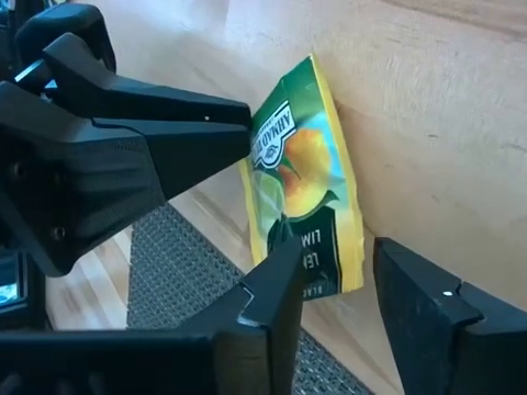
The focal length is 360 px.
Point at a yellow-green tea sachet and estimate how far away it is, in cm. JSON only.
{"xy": [299, 181], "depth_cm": 12.2}
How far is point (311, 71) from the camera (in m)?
0.12
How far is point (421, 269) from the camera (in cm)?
8.2
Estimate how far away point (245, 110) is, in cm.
14.5
